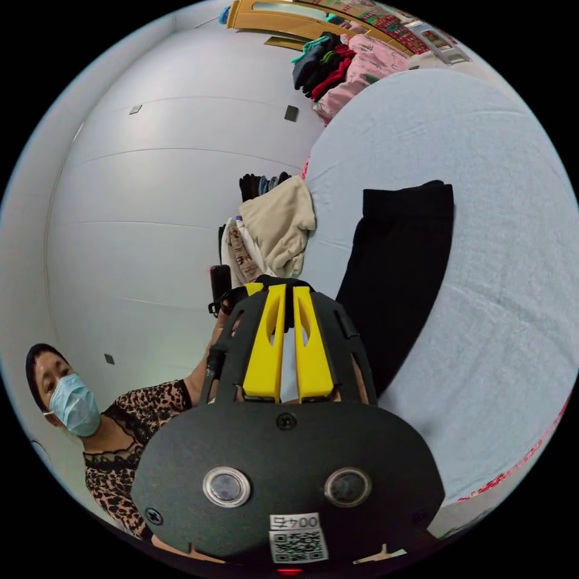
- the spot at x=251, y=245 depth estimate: 68.6 centimetres
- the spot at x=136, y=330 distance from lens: 106.5 centimetres
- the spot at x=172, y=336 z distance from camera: 118.1 centimetres
